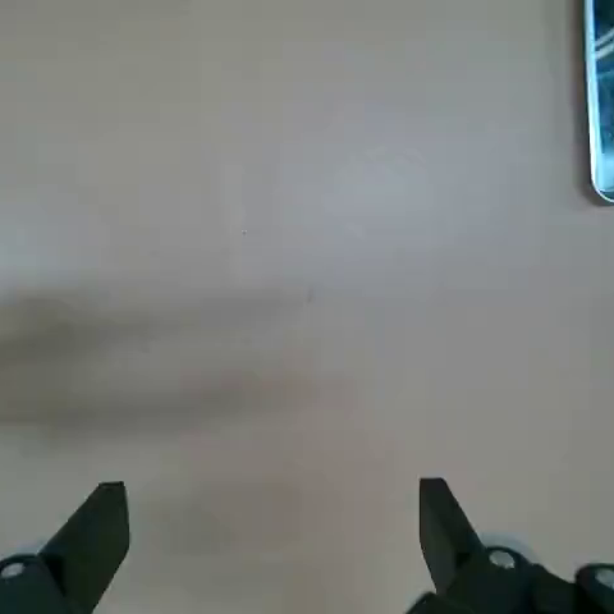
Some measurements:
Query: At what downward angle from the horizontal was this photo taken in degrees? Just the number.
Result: 83
